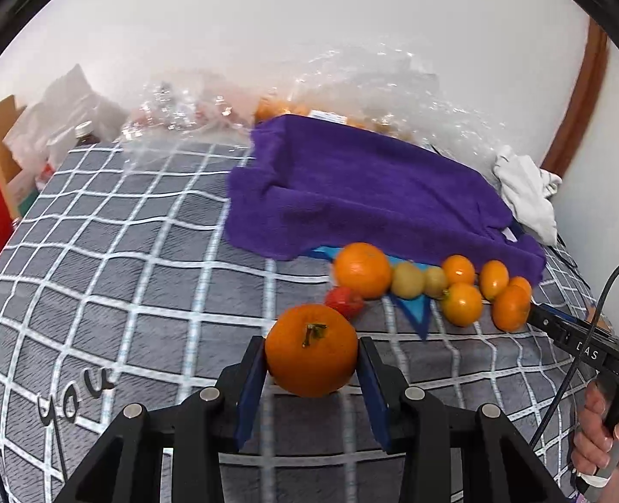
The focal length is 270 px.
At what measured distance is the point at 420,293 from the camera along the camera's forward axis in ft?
0.631

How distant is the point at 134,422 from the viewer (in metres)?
0.052

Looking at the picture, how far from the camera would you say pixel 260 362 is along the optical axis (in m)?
0.094

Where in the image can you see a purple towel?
(380, 201)

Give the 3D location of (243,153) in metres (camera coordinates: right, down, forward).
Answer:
(-0.075, -0.113, 0.283)

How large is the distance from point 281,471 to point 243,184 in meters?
0.175

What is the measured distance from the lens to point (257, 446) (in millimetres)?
96

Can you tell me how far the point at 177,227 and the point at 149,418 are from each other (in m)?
0.154

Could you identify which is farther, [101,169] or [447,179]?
[447,179]

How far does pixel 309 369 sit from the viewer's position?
3.59 inches

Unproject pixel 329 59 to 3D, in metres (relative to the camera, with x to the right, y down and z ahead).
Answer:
(0.032, -0.326, 0.360)

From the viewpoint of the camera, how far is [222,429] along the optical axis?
0.058 meters

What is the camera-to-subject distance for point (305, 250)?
0.194 meters

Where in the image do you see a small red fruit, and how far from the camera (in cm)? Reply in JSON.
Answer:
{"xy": [344, 301], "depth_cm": 15.1}

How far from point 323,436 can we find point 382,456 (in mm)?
34

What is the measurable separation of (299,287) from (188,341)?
7.8 cm

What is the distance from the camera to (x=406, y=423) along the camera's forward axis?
0.200 feet

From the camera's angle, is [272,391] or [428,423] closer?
[428,423]

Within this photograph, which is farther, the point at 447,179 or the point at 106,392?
the point at 447,179

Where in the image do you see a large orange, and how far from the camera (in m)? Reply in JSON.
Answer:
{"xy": [311, 350], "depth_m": 0.093}
